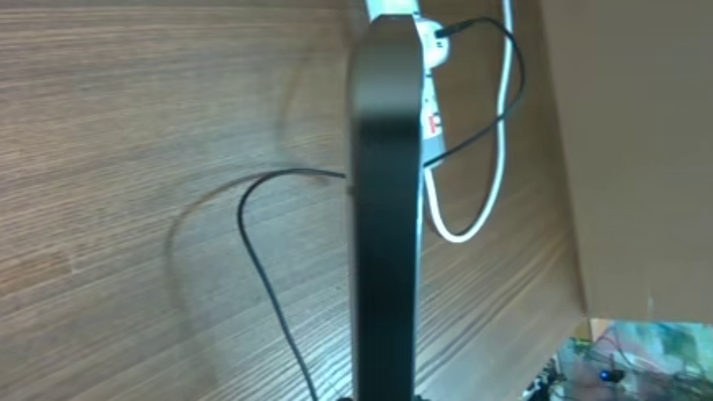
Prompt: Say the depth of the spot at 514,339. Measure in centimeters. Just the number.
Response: 73.6

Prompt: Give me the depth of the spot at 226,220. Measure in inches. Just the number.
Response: 16.6

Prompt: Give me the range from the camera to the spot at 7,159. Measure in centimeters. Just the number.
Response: 32.3

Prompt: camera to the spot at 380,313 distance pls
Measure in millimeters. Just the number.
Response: 67

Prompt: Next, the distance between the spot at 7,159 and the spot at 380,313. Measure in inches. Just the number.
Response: 13.1

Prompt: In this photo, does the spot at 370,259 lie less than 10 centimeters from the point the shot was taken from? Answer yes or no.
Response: Yes

